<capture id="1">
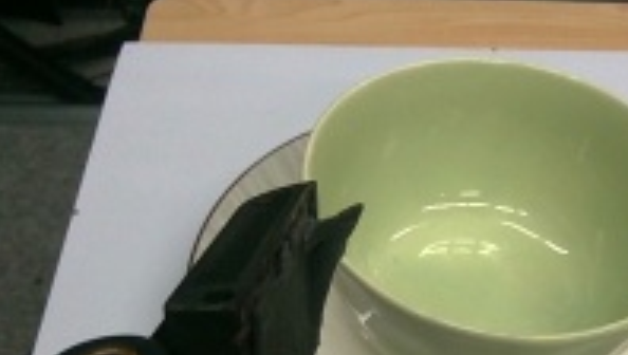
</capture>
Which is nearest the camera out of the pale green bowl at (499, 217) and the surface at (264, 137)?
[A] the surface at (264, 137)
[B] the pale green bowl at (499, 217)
[B] the pale green bowl at (499, 217)

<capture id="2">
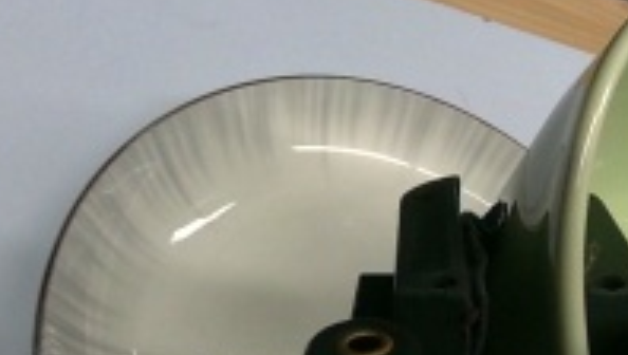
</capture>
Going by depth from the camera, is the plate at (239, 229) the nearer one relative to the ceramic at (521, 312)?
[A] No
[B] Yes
[A] No

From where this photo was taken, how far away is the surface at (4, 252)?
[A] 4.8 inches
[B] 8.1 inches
[B] 8.1 inches

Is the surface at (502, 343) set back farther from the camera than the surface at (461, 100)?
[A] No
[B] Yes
[A] No

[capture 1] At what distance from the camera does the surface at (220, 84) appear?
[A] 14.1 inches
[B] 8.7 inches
[A] 14.1 inches

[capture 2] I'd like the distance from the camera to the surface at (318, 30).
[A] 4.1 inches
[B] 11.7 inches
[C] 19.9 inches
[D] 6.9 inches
[B] 11.7 inches

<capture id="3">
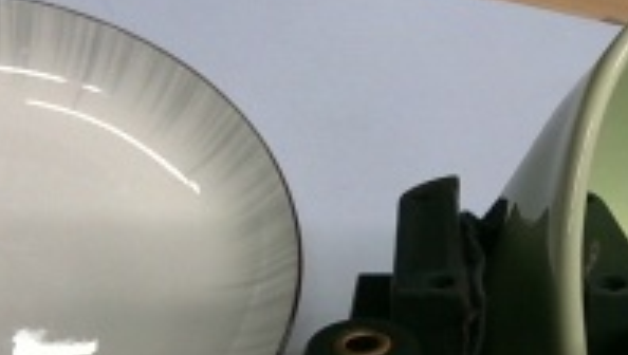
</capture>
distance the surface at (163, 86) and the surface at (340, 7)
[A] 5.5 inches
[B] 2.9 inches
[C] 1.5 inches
[A] 5.5 inches

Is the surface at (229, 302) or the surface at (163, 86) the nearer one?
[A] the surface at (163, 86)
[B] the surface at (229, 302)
[B] the surface at (229, 302)

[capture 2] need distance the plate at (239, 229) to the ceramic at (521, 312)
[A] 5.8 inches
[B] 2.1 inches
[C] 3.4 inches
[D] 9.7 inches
[A] 5.8 inches

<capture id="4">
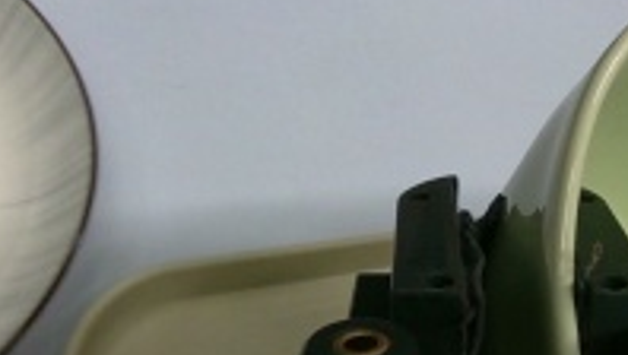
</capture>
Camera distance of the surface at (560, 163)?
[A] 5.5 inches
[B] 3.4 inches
[B] 3.4 inches

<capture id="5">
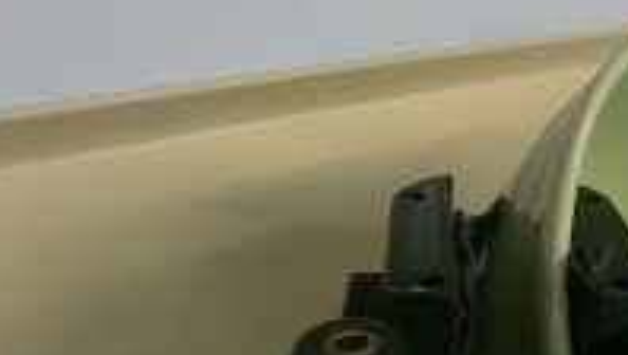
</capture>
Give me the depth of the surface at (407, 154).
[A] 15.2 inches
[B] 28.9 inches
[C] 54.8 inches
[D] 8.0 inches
[D] 8.0 inches

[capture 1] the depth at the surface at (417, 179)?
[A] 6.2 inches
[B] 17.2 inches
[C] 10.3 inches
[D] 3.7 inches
[C] 10.3 inches

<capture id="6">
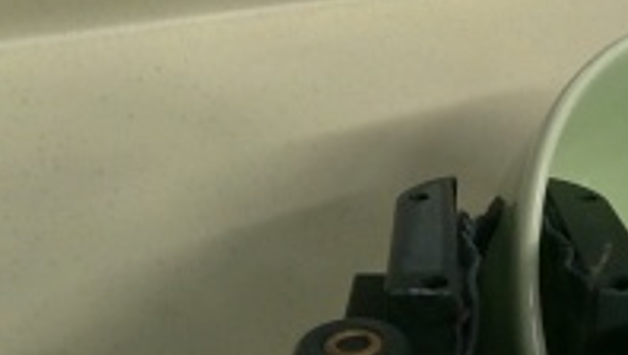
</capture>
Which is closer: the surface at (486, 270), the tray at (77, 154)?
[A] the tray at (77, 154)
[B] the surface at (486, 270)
[B] the surface at (486, 270)

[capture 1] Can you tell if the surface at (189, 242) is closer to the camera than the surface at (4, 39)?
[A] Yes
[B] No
[A] Yes

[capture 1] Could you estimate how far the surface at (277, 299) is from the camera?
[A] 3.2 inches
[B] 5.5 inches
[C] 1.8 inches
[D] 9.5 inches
[A] 3.2 inches

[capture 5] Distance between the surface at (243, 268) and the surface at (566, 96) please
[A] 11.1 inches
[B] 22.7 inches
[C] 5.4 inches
[C] 5.4 inches

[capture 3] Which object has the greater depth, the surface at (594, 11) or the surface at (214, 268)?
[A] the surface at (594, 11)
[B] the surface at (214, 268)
[A] the surface at (594, 11)

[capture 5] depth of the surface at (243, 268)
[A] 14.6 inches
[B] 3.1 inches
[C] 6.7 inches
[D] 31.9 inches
[C] 6.7 inches

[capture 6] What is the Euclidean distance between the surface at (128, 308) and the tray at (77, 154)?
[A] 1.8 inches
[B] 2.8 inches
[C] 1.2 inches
[C] 1.2 inches

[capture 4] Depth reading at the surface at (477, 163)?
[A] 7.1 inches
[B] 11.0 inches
[B] 11.0 inches

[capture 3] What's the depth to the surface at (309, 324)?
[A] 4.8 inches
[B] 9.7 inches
[B] 9.7 inches

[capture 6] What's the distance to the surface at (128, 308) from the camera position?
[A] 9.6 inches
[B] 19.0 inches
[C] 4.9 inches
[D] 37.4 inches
[C] 4.9 inches

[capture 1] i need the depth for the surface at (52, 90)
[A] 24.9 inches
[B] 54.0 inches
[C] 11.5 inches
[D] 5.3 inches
[B] 54.0 inches

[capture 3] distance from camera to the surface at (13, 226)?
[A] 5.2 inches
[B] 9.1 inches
[B] 9.1 inches

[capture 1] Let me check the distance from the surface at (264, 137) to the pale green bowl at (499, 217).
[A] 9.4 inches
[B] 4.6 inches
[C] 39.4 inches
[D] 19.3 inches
[B] 4.6 inches

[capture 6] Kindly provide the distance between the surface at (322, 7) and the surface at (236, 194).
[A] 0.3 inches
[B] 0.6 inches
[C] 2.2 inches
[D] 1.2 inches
[C] 2.2 inches

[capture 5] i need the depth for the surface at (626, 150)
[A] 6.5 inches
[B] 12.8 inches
[A] 6.5 inches

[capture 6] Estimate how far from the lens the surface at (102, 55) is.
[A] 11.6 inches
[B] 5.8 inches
[B] 5.8 inches

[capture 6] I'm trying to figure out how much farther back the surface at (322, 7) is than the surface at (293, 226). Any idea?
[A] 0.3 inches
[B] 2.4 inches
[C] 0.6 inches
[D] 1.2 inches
[D] 1.2 inches

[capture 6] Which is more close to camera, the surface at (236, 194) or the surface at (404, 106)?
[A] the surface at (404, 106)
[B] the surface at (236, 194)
[B] the surface at (236, 194)

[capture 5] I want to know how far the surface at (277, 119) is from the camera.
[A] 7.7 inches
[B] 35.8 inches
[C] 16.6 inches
[A] 7.7 inches

